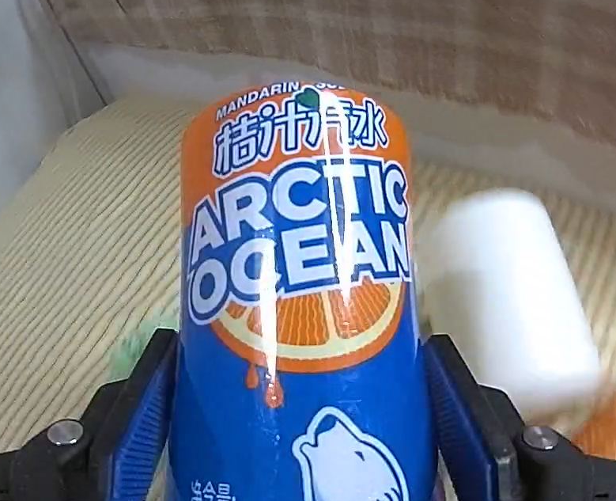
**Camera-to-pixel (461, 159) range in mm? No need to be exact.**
315 mm

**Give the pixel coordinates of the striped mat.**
(39, 263)

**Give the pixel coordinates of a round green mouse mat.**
not in view

